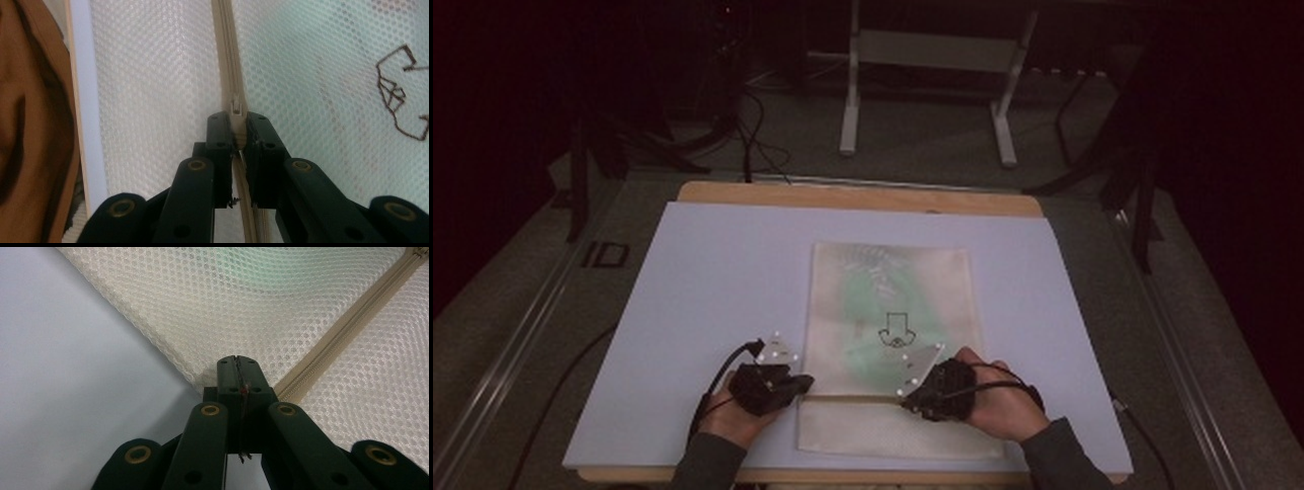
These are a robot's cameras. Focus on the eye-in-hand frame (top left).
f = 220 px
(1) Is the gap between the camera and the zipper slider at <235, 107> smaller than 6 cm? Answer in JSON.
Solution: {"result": false}
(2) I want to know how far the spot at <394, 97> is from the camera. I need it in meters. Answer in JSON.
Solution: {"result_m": 0.142}
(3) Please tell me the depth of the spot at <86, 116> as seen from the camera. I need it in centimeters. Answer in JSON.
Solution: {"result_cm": 13.6}
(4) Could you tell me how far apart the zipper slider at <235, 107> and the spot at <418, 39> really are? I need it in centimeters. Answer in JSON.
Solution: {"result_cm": 13.5}
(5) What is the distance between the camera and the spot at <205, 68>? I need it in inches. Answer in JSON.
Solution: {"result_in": 5.1}
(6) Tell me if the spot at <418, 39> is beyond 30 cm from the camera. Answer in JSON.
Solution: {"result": false}
